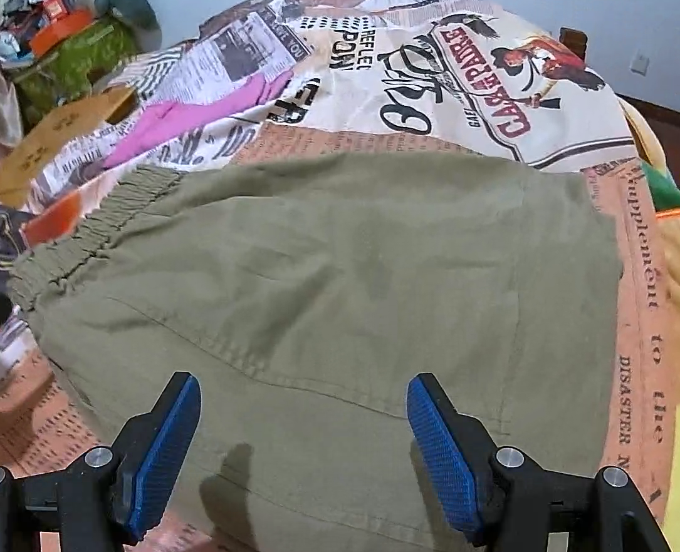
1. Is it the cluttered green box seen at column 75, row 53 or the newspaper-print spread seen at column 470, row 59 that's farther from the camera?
The cluttered green box.
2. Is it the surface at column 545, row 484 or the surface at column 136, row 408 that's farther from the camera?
The surface at column 136, row 408.
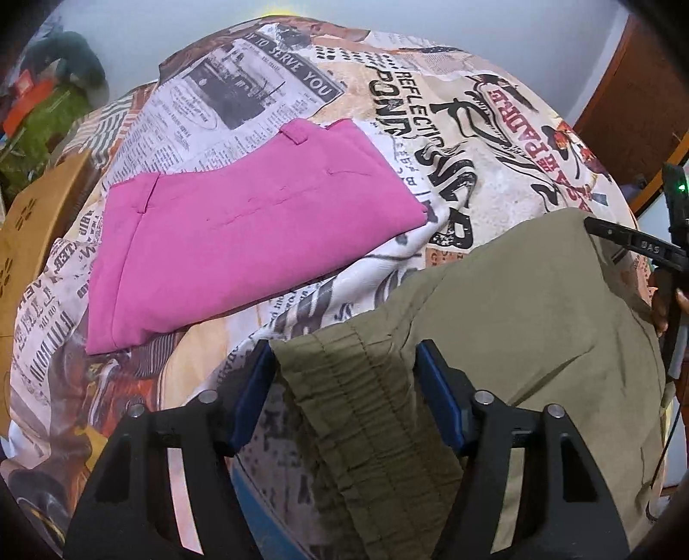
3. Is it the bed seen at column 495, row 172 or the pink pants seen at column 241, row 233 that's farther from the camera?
The bed.
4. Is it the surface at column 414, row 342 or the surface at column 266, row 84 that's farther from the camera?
The surface at column 266, row 84.
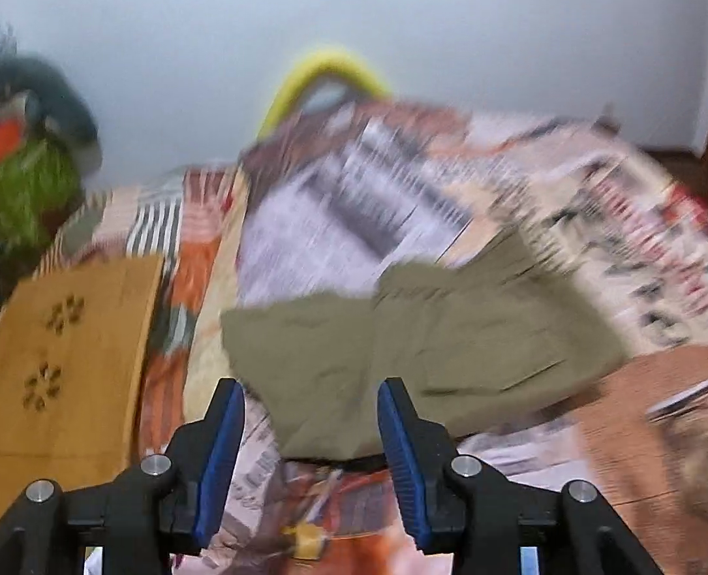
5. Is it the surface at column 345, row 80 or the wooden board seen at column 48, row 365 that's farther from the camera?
The surface at column 345, row 80.
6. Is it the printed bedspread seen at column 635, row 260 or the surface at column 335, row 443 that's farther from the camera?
The printed bedspread seen at column 635, row 260.
